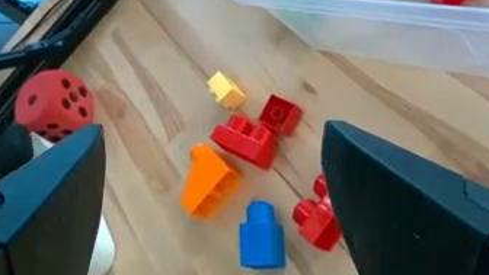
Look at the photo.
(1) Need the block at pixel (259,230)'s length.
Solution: roughly 5.9 centimetres
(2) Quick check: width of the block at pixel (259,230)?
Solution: roughly 4.0 centimetres
